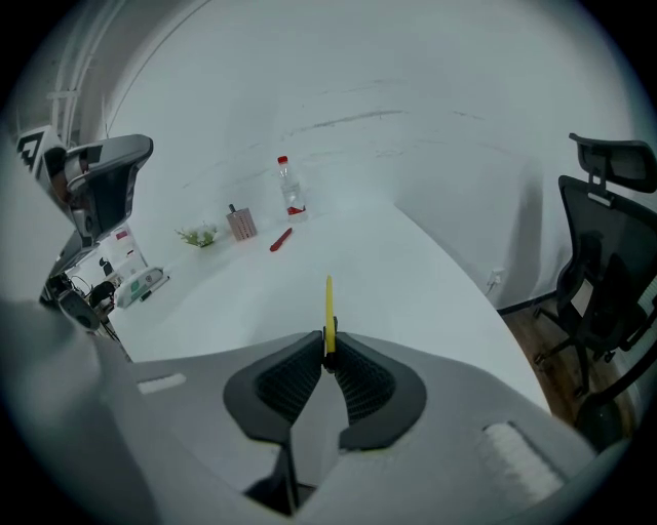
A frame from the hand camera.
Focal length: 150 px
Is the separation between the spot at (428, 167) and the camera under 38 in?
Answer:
yes
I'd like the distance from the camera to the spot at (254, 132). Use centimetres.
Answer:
Depth: 43.6 cm.
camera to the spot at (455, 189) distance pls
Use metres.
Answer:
0.419 m.
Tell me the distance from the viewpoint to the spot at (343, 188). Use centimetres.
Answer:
It's roughly 49.8 cm from the lens.
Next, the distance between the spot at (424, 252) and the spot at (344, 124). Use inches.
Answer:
It's about 18.1 in.
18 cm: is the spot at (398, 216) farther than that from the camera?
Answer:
yes
